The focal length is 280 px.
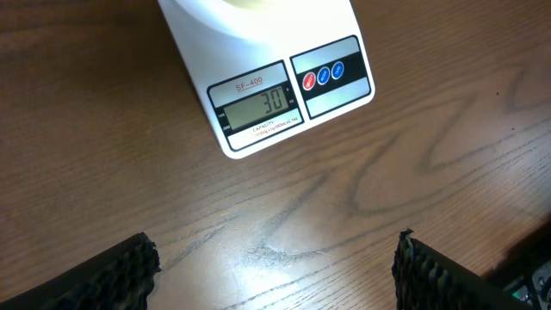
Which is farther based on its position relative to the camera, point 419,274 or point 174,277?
point 174,277

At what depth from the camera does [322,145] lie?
0.26m

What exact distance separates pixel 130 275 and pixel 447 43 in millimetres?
350

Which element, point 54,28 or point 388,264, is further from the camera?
point 388,264

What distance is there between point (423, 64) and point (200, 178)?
25.3 centimetres

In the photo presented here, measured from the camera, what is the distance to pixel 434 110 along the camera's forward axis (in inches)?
11.71

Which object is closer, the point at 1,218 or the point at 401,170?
the point at 1,218

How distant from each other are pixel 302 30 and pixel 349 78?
0.06 metres

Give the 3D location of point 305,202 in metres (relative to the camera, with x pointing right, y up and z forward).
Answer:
(0.025, -0.044, 0.261)

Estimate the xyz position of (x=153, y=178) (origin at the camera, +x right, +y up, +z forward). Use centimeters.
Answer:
(-10.1, -1.9, 22.5)

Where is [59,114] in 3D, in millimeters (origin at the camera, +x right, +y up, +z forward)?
(-163, 31, 206)

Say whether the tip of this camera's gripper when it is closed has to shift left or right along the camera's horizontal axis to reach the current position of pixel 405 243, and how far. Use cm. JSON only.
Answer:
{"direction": "right", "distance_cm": 4.6}

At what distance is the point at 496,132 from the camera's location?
1.056 feet

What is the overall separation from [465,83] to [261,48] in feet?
0.78

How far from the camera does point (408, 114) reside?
0.29m

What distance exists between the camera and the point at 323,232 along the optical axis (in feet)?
0.88

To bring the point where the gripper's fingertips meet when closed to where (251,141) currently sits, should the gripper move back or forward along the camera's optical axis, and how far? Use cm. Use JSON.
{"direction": "forward", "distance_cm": 13.5}

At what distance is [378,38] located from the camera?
27.6cm

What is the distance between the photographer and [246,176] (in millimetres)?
246

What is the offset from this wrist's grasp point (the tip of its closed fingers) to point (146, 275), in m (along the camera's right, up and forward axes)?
(-0.045, -0.009, 0.003)

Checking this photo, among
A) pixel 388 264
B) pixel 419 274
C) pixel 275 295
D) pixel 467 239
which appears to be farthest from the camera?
pixel 467 239

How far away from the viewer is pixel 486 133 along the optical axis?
0.32 meters

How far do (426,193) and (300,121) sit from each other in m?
0.17

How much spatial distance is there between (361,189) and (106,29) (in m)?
0.26

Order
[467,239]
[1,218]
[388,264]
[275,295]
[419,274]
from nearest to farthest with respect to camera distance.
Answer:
[419,274], [1,218], [275,295], [388,264], [467,239]

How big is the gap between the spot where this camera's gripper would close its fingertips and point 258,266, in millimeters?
171

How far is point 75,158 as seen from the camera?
21.0 cm
